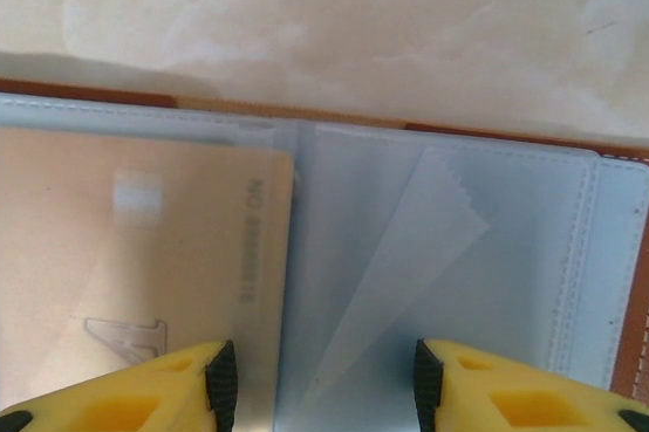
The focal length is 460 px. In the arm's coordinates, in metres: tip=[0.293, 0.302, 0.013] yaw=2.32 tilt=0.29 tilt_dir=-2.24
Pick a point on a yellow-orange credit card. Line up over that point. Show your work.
Yellow-orange credit card: pixel (125, 242)
Where the gripper would land: (326, 362)
Gap right in the image: about -0.039 m
Gap up in the image: about 0.025 m
Image right, in the arm's axes = (cos(yaw), sin(yaw)) = (cos(2.32), sin(2.32)) = (-0.681, 0.732)
Image up, in the arm's axes = (-sin(yaw), cos(yaw)) = (-0.732, -0.681)
Move = gap right * image right + gap up * image up = -0.039 * (-0.681, 0.732) + 0.025 * (-0.732, -0.681) = (0.008, -0.046) m
Target = tip + move = (0.293, 0.302) + (0.008, -0.046) = (0.301, 0.256) m
Length of the move = sqrt(0.008^2 + (-0.046)^2) = 0.047 m
Already lined up (within 0.02 m)? 0.047 >= 0.02, so no
